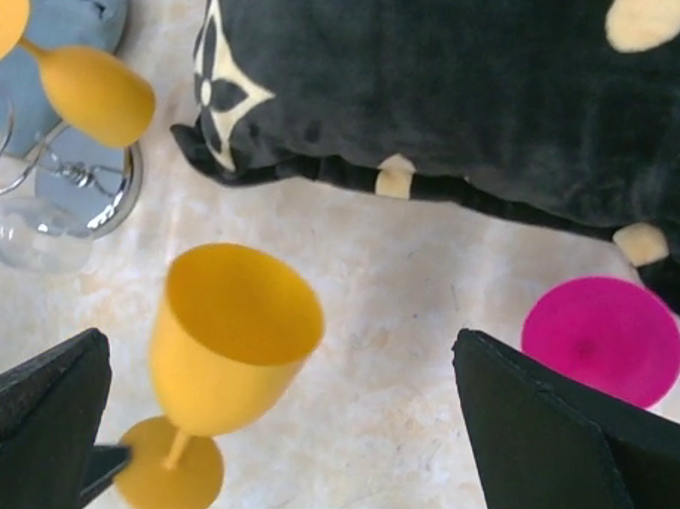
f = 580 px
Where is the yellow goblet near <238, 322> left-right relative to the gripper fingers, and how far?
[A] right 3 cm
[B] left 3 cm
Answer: B
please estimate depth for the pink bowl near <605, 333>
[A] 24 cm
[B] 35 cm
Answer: B
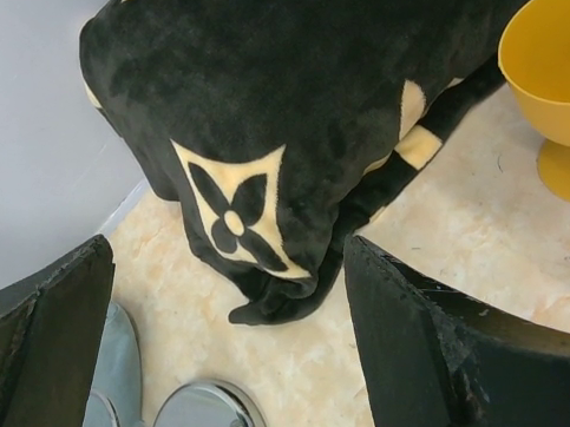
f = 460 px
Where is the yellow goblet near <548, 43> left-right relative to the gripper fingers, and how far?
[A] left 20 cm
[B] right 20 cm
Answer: B
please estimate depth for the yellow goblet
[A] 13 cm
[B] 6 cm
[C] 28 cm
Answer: C
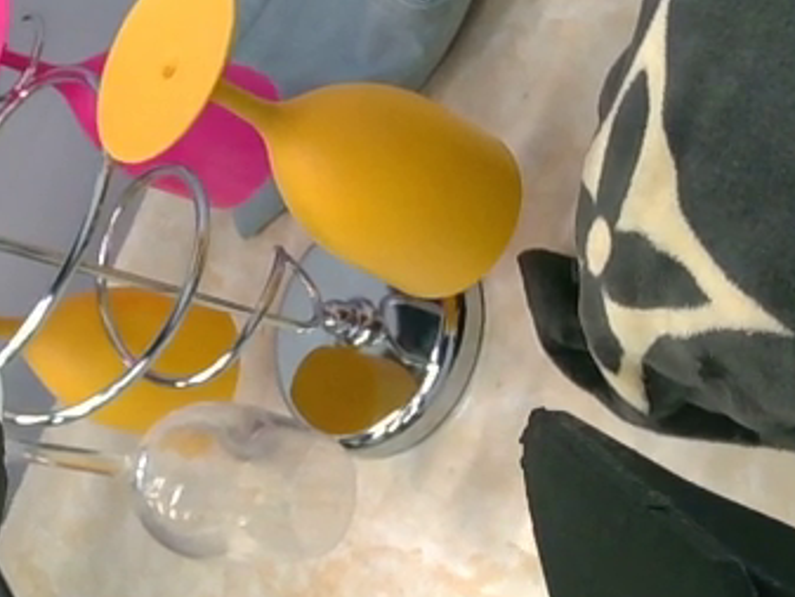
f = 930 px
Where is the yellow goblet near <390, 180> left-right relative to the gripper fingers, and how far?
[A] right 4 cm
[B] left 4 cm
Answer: A
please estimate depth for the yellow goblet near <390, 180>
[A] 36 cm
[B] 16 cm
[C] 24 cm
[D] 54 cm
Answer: A
